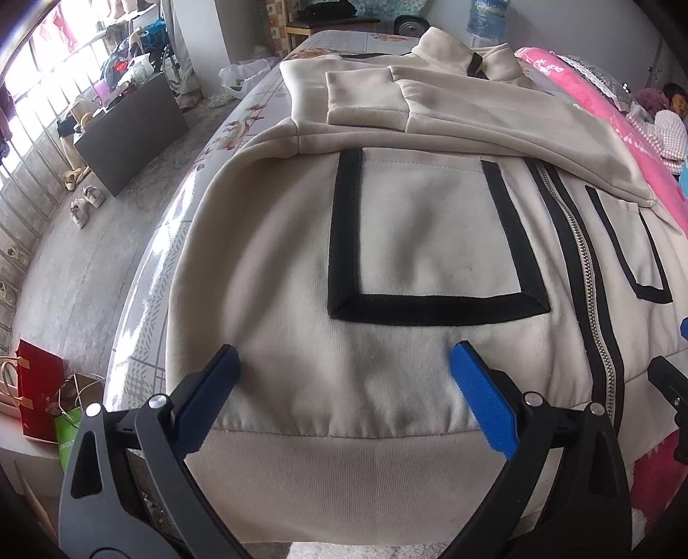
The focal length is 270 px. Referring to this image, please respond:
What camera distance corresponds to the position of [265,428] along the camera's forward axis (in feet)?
0.306

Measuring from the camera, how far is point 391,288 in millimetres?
125

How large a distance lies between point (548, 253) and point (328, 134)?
0.168m

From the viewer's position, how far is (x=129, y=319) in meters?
0.128

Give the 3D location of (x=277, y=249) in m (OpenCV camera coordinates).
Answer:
(-0.036, -0.013, 0.137)

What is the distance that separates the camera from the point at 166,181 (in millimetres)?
901

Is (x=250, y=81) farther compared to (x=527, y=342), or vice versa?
(x=250, y=81)

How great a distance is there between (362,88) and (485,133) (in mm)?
120

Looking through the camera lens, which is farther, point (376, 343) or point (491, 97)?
point (491, 97)

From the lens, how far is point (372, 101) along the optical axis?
0.614ft

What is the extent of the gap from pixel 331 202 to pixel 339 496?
0.155 m

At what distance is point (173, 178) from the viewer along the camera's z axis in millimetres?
905

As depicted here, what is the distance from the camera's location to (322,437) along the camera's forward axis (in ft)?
0.306

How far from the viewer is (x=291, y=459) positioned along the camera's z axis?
0.089 m

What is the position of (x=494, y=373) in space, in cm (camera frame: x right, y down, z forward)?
(5.4, 3.6, 8.0)

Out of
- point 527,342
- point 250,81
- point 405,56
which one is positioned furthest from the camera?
point 250,81

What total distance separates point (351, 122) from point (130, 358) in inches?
8.79

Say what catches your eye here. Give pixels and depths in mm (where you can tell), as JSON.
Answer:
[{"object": "hem band", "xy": [344, 473]}, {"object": "zip-up jacket", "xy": [430, 241], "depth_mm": 138}, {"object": "bed", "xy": [181, 241]}]
